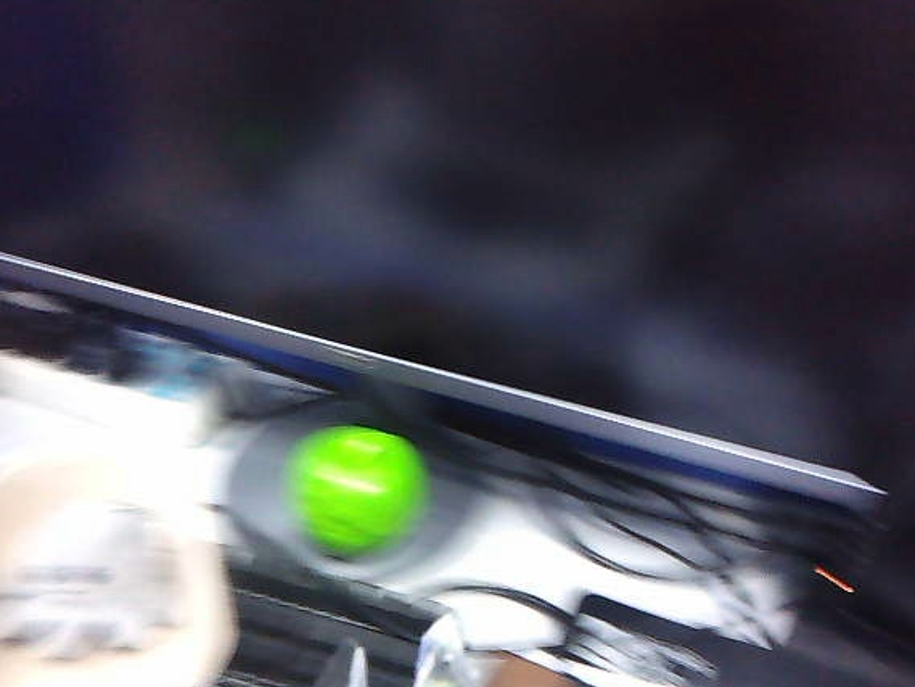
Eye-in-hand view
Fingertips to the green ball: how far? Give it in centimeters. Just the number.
35.6
